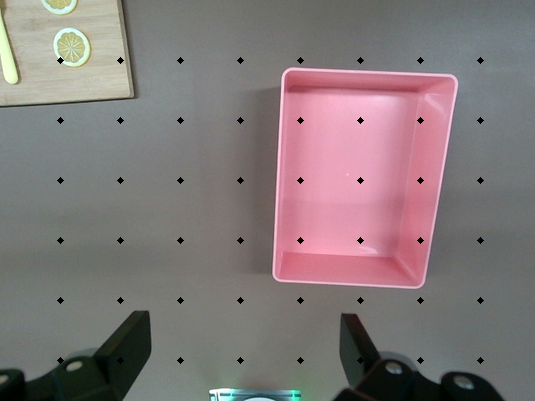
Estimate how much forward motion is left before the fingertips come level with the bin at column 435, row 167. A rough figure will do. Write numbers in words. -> Thirty-three centimetres
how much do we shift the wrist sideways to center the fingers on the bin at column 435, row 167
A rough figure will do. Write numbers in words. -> Twenty-six centimetres to the right
